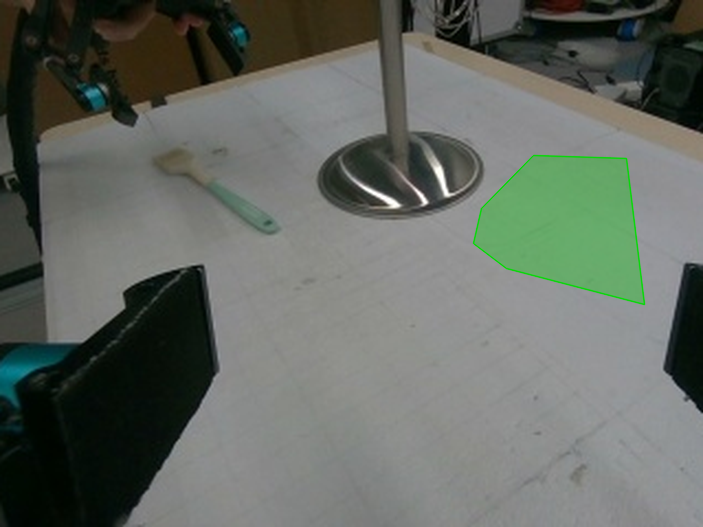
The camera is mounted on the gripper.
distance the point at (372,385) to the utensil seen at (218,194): 0.25 m
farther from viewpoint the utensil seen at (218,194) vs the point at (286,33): the point at (286,33)
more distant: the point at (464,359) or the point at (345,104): the point at (345,104)
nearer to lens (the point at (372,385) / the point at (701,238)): the point at (372,385)
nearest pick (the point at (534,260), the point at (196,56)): the point at (534,260)
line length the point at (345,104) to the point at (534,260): 0.33 m
